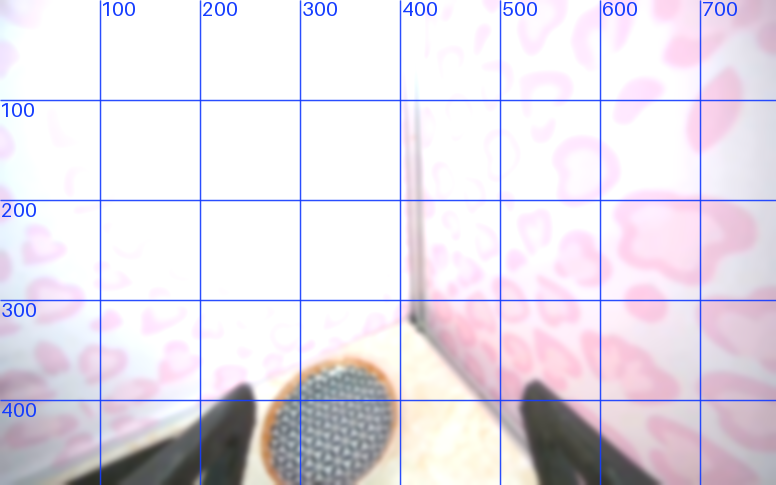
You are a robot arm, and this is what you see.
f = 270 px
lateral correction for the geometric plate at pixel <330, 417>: left
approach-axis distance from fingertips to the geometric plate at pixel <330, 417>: 20.8 centimeters
